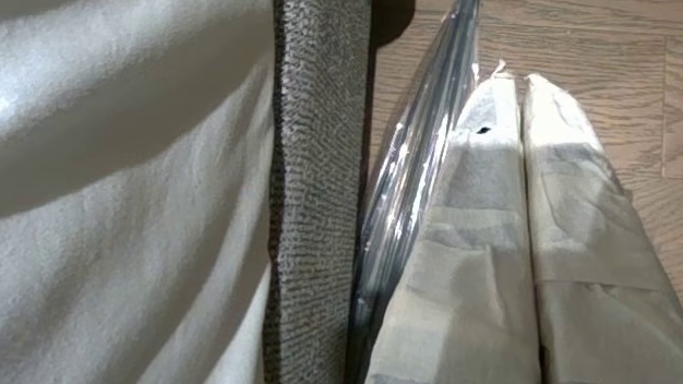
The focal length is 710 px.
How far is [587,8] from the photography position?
636 mm

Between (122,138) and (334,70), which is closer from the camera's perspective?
(122,138)

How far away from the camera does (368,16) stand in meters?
0.528

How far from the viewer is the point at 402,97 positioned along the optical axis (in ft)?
2.193

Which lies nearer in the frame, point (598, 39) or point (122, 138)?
point (122, 138)

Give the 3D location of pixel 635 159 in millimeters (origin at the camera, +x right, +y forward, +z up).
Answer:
(270, 620, 28)

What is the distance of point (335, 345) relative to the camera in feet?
1.509

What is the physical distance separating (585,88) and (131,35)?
0.530 m

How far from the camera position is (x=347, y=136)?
0.472 metres

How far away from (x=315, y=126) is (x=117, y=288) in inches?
7.81

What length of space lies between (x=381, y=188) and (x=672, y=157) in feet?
0.886

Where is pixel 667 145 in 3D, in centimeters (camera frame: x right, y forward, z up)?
(29.9, 61.5, 4.1)

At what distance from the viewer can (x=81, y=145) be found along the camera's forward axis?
0.586 ft

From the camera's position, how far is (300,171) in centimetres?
35.9

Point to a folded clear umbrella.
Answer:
[427, 102]

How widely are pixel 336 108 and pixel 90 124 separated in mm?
260

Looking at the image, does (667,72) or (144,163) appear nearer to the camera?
(144,163)

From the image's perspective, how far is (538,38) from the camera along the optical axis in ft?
2.112
